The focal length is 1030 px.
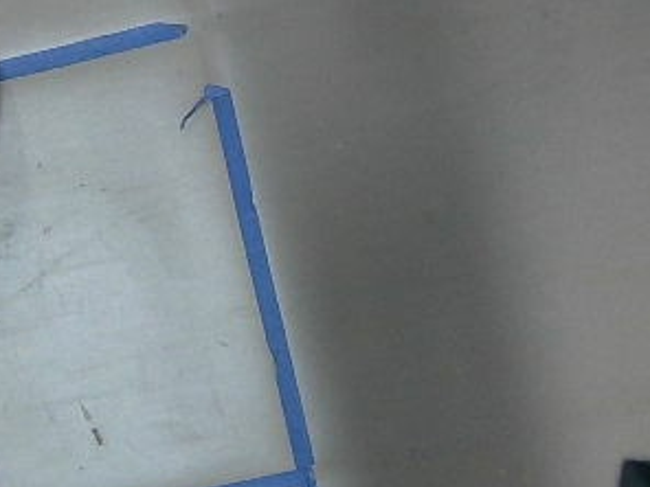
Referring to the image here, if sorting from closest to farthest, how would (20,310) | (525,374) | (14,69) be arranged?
(14,69) < (20,310) < (525,374)

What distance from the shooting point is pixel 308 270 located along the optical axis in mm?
517

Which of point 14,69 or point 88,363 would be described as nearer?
point 14,69

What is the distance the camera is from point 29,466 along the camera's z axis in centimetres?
53.2

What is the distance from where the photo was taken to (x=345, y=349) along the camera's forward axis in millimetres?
530

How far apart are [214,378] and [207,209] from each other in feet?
0.290

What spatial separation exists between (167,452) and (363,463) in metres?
0.101

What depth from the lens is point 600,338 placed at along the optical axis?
0.541m

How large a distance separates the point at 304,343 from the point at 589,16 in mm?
211

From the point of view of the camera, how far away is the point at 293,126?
19.59 inches

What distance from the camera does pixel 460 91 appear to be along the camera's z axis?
0.500 m

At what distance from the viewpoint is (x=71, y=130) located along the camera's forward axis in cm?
48.8

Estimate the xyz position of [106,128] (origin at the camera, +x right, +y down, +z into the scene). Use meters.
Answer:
(-0.106, -0.056, 0.489)

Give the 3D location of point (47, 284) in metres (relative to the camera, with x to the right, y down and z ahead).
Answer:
(-0.139, 0.021, 0.507)

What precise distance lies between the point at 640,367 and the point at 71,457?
0.966ft

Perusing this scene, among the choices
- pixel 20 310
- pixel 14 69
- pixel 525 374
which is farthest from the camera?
pixel 525 374

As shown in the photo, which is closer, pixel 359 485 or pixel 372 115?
pixel 372 115

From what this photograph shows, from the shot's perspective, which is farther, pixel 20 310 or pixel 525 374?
pixel 525 374

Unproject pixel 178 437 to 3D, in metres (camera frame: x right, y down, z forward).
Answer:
(-0.076, 0.100, 0.535)

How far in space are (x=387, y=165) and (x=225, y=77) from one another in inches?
3.56

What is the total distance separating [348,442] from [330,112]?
0.171 meters

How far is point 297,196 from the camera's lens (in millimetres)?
507

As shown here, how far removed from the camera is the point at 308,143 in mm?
501
